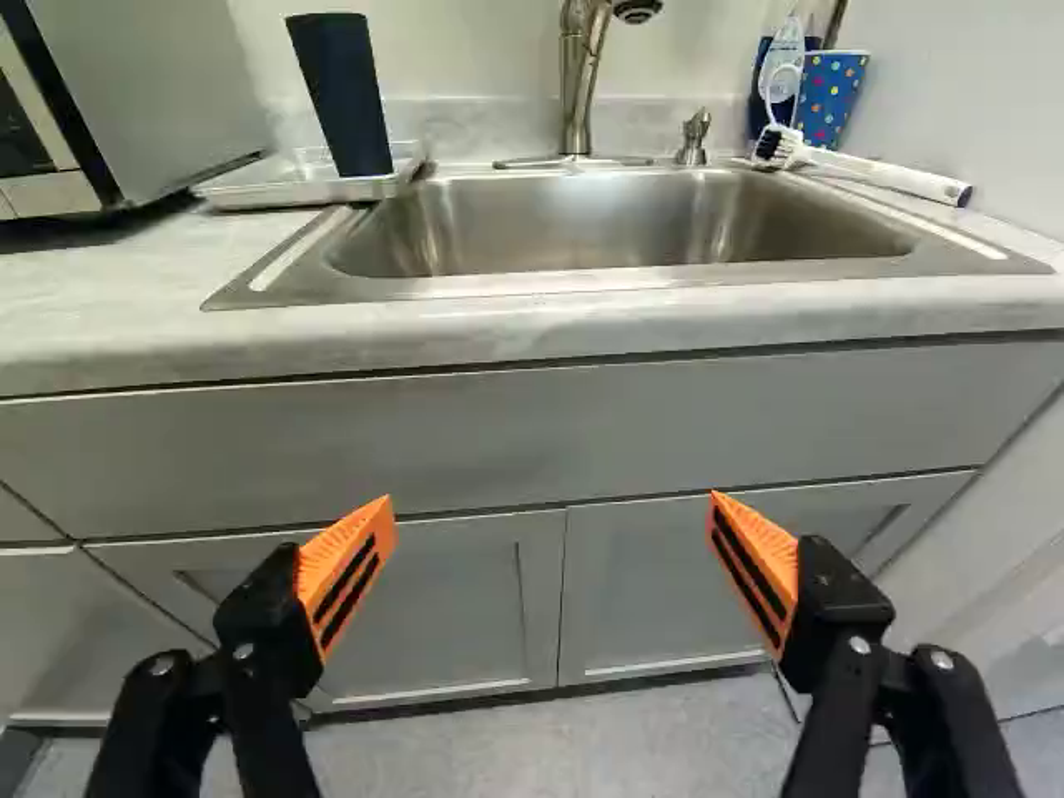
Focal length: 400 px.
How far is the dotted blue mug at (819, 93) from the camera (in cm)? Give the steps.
Real size ≈ 7.9 cm
Edge pixels: (799, 89), (855, 102)
Size in the image = √((855 - 799)² + (102 - 89)²) = 57 px
Distance = focal length · real size / size in the image = 400 · 7.9 / 57 = 55.4 cm
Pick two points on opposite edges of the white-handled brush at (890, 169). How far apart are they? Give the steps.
Real size ≈ 27.0 cm
Edge pixels: (757, 144), (969, 185)
Size in the image = √((969 - 757)² + (185 - 144)²) = 216 px
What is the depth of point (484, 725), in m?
0.733
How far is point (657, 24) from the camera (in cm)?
62.8
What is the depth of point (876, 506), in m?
0.483
